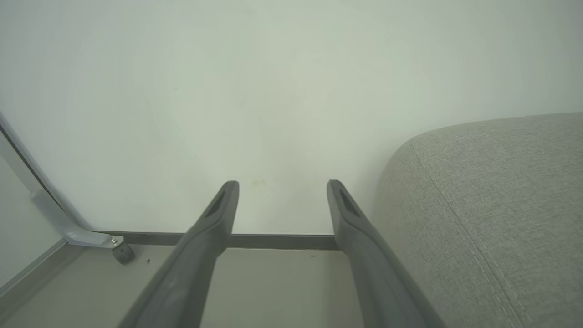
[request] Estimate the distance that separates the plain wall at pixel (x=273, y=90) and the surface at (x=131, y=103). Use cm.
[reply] 28.6
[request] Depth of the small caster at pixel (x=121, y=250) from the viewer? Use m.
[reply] 0.583
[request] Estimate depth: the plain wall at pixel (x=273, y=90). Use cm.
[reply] 36.6
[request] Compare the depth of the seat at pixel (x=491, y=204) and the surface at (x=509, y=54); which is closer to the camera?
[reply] seat at pixel (x=491, y=204)
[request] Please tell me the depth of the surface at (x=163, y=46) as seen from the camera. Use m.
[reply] 0.357
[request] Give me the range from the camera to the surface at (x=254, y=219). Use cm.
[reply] 52.8
